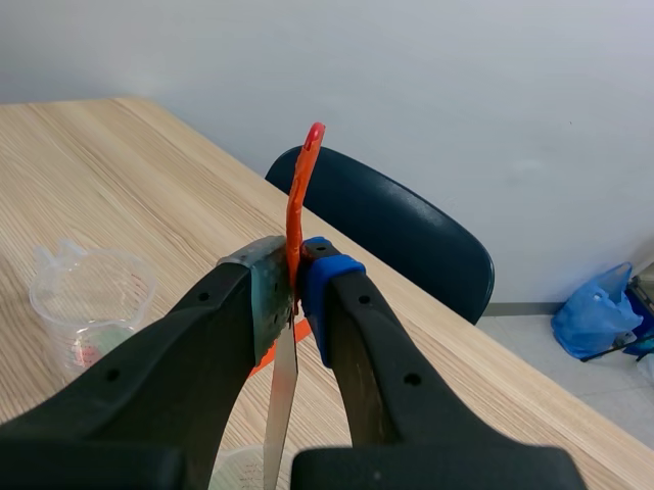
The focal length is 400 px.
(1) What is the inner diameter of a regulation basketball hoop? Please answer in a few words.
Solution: 18 inches (about 46 centimetres)
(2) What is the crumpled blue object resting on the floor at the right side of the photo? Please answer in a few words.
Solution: A plastic bag
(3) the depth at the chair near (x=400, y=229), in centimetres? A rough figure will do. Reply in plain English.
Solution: 65 centimetres or so.
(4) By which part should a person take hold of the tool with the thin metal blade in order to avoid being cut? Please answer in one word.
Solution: Handle
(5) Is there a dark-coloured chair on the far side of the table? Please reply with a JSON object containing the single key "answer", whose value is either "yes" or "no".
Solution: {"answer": "yes"}
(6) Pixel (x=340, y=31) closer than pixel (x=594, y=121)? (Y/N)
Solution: Y
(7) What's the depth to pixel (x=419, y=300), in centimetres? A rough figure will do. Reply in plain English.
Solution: 57 centimetres or so.
